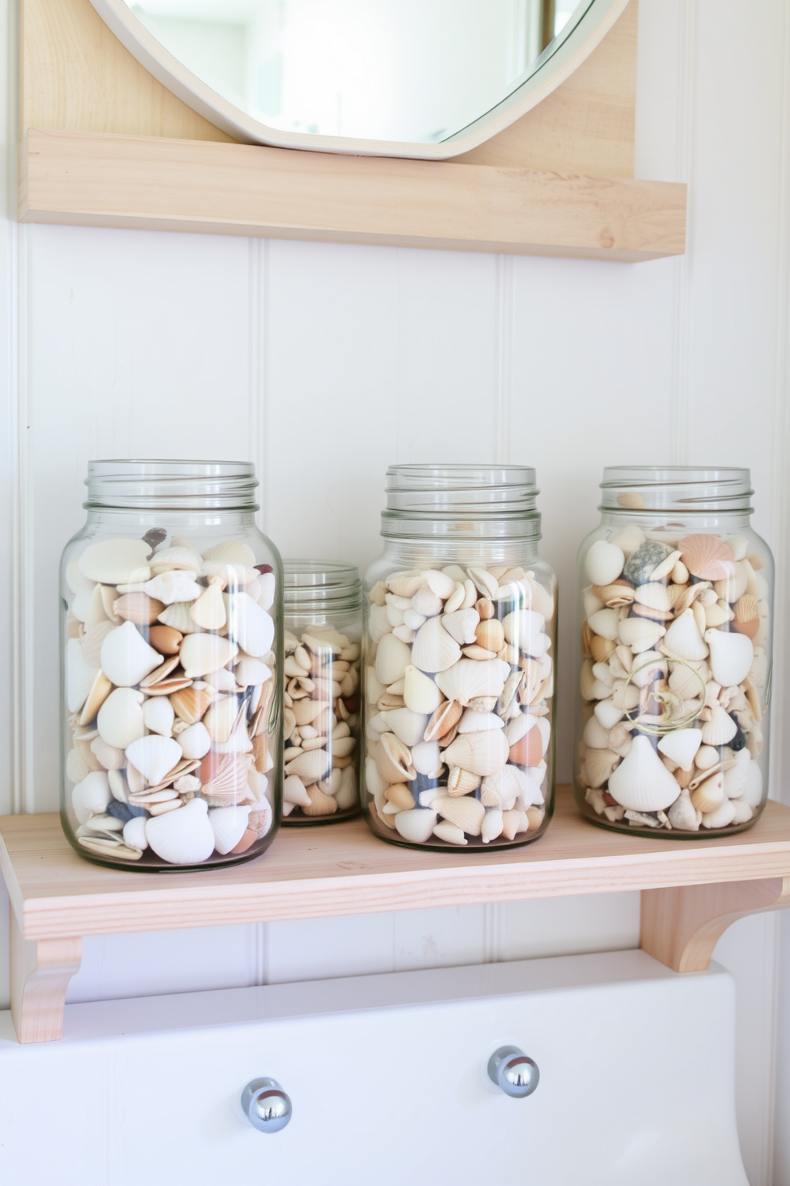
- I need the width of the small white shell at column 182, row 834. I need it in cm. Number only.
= 2.9
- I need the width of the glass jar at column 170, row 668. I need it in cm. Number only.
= 9.9
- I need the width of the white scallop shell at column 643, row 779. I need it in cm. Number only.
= 3.7
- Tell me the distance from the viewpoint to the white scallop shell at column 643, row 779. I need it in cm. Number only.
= 81.1
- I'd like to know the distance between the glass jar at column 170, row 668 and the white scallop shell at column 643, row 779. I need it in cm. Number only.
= 24.5
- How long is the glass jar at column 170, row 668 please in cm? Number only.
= 18.4
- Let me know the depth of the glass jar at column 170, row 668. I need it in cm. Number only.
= 72.9
